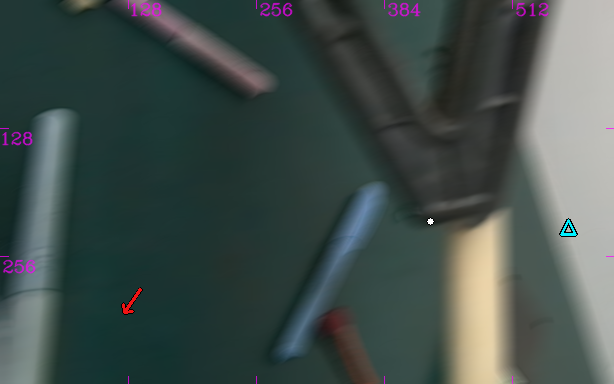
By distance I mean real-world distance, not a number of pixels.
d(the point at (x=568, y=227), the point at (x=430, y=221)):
24 in.
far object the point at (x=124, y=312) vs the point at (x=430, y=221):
The point at (x=124, y=312).
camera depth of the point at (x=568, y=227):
23 in.
